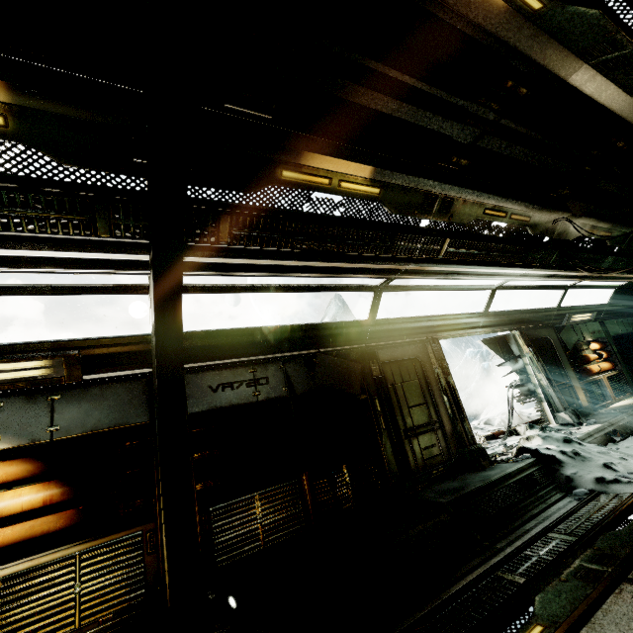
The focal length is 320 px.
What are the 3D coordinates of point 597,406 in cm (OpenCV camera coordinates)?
(832, 268, 936)

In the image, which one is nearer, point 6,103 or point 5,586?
point 6,103

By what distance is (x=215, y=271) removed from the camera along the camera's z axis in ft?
13.1

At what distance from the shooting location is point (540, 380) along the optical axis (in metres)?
8.49

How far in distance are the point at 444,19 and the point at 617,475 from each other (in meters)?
6.78

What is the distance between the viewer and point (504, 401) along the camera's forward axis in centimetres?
1970

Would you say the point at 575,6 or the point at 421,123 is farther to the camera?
the point at 421,123

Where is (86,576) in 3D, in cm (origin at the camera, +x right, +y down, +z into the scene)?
(-254, 286, 349)

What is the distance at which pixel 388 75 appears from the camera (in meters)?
2.84

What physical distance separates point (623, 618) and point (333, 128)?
4.85 meters

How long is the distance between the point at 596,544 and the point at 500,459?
2.97 m

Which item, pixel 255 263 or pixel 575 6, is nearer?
pixel 575 6

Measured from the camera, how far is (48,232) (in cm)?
284

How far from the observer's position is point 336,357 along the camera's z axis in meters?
5.91

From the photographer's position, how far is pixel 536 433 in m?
6.79

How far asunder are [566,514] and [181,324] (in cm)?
575

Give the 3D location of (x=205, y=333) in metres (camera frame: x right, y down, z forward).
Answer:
(-1.63, 0.25, 4.62)

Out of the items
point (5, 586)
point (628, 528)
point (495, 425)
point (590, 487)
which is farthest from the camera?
point (495, 425)

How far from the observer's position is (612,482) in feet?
16.3

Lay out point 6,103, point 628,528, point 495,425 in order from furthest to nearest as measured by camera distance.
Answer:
point 495,425 → point 628,528 → point 6,103

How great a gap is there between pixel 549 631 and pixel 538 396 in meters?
7.30

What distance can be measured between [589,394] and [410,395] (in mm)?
7100

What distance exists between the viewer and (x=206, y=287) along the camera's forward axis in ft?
14.2
